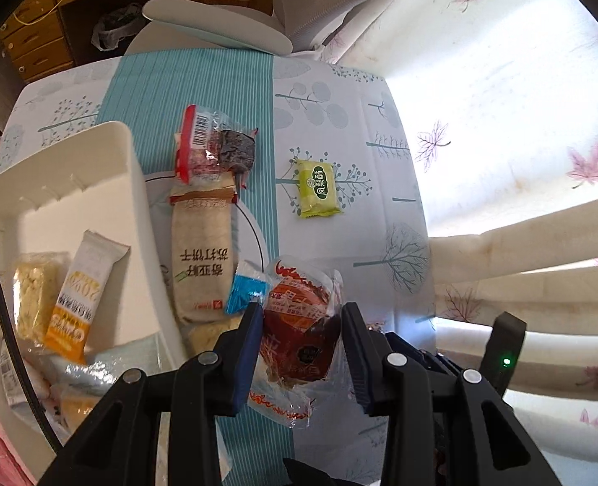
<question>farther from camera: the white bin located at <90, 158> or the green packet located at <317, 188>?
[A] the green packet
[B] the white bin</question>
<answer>[A]</answer>
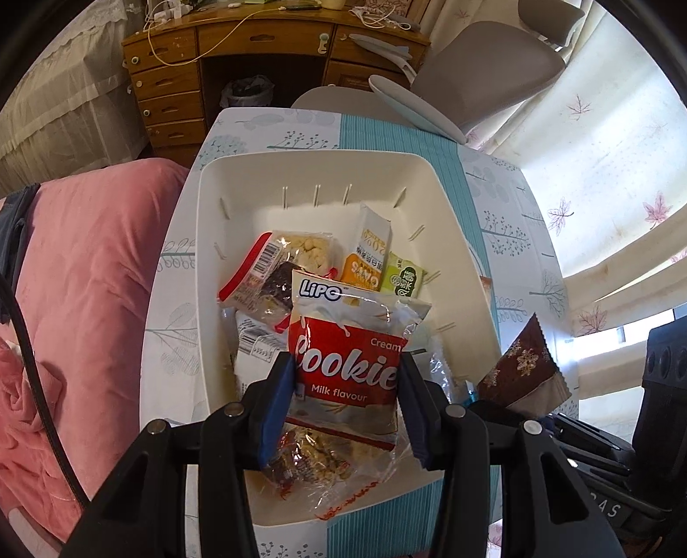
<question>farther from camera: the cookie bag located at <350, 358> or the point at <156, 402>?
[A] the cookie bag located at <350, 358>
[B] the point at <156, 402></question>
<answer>[B]</answer>
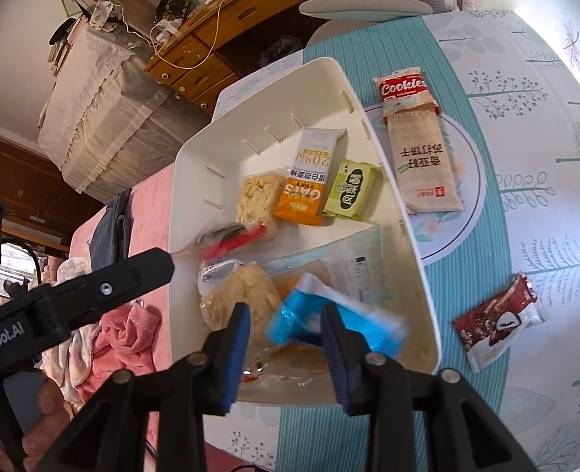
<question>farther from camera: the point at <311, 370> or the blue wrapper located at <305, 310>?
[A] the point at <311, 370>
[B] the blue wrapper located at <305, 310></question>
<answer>[A]</answer>
